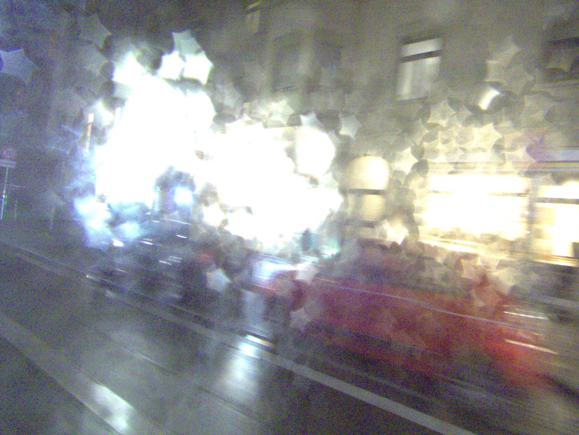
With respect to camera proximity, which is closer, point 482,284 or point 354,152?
point 482,284

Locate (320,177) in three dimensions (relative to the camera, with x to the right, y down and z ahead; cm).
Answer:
(107, -130, 1223)

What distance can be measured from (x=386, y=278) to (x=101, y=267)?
675 cm

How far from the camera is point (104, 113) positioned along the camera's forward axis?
24087mm

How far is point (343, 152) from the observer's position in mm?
11608

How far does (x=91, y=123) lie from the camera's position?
2659cm

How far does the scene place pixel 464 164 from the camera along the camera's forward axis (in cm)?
920

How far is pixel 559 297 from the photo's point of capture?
7.66m

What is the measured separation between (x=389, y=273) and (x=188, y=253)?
3843 mm

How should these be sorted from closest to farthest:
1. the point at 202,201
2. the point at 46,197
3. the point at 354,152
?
the point at 354,152 < the point at 202,201 < the point at 46,197

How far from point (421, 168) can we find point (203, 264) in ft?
22.1

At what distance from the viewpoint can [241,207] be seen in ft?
48.2

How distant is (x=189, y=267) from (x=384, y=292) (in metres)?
3.63

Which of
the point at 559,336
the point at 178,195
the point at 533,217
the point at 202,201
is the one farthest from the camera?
the point at 178,195

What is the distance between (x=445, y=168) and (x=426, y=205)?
3.45 ft

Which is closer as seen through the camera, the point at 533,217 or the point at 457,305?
the point at 457,305

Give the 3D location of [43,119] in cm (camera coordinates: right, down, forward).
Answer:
(-1965, -750, 2986)

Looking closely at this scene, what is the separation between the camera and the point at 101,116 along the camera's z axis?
79.9ft

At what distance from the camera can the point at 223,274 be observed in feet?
21.1

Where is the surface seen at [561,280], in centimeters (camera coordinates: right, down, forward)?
(612, 137, 769)

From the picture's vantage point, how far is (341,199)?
38.5ft

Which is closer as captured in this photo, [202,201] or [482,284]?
[482,284]

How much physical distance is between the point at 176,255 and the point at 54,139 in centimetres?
2937
